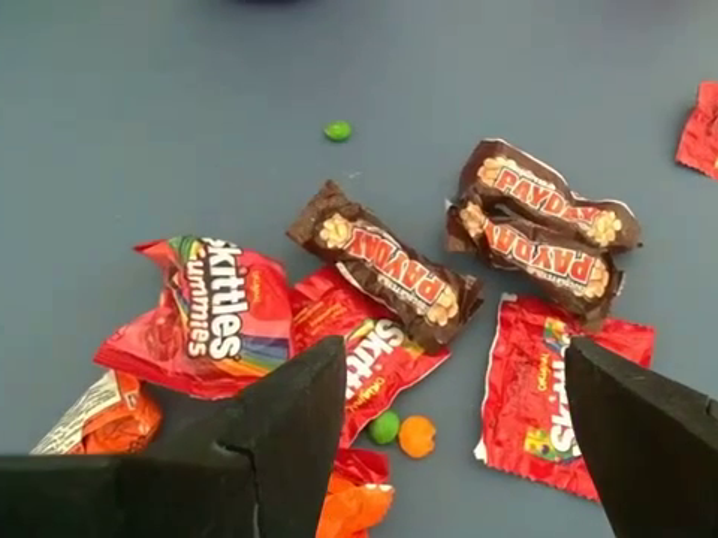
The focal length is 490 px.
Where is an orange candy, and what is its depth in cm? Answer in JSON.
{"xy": [416, 434], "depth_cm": 20.0}
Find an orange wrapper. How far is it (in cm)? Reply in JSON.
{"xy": [109, 420], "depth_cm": 17.5}
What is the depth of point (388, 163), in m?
0.28
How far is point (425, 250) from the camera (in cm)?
25.1
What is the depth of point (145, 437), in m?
0.18
